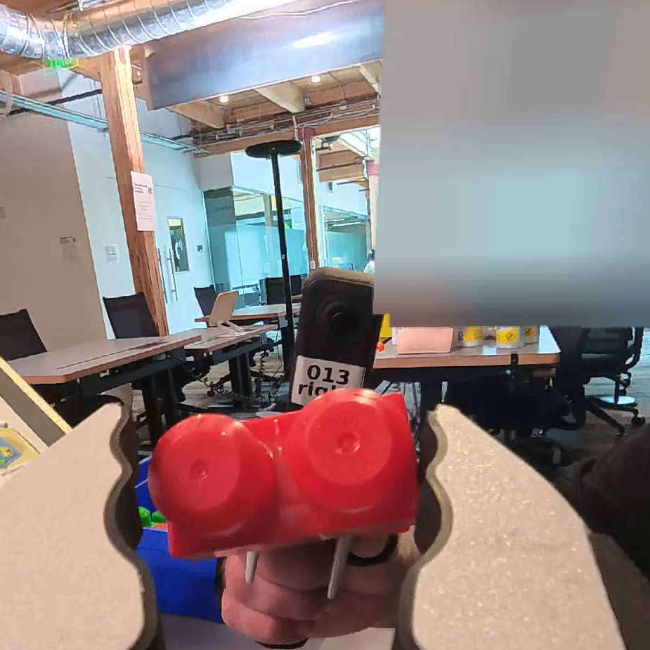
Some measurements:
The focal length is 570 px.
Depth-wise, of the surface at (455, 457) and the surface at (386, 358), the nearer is the surface at (455, 457).
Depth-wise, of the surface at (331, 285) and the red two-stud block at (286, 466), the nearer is the red two-stud block at (286, 466).
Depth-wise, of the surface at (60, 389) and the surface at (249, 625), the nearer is the surface at (249, 625).
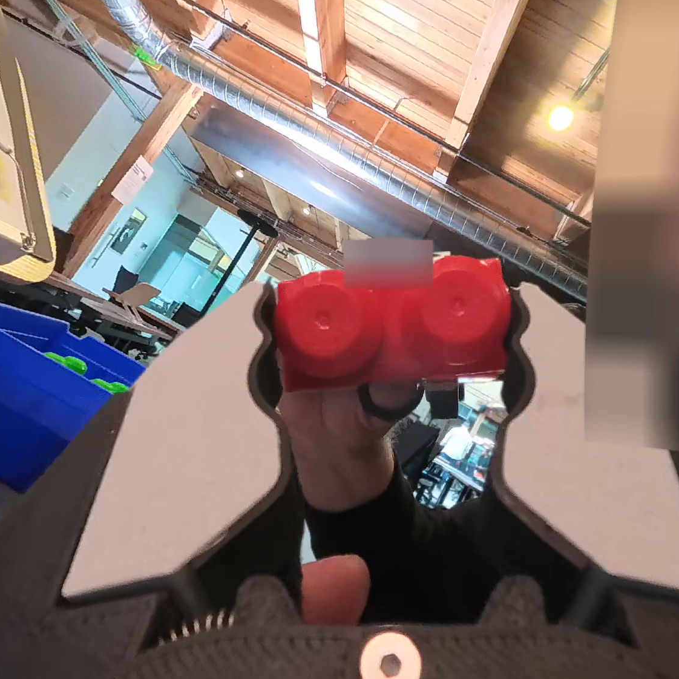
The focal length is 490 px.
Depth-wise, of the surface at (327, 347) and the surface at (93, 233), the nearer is the surface at (327, 347).
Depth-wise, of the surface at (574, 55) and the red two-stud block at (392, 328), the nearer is the red two-stud block at (392, 328).
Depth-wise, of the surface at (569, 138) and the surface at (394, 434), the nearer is the surface at (394, 434).
